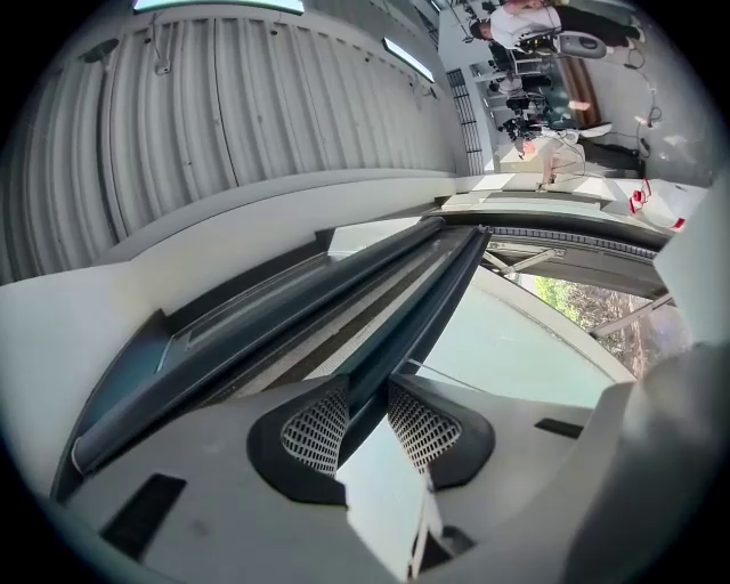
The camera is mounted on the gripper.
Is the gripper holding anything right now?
No, there's nothing held between the two fingers.

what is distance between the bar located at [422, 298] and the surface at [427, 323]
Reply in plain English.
It comes to 0.024 m.

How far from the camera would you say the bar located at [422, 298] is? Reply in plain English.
0.152 m from the camera.

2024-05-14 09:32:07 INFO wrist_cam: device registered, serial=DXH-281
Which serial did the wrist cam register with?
DXH-281

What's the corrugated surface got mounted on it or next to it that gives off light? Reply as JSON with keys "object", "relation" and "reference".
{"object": "bright light panel", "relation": "next to", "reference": "corrugated surface"}

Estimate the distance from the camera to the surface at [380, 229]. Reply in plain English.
The surface at [380, 229] sits about 0.615 m away.

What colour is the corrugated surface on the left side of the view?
It's grey.

